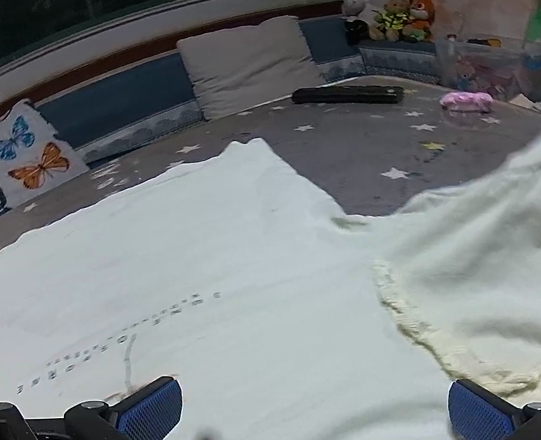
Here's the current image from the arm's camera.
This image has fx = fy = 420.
* **the point at (322, 1) depth value:** 251.0cm
* **the point at (204, 409) to the point at (439, 348) dist:** 11.1cm
* **viewer distance to the point at (246, 74):** 180.4cm
* **distance camera to the point at (333, 309):** 21.0cm
* **lens-to-point at (439, 348) distance:** 16.4cm
* **depth to the point at (121, 416):** 9.8cm
* **estimated depth of the point at (89, 330):** 24.9cm
* **depth at the point at (204, 409):** 17.6cm
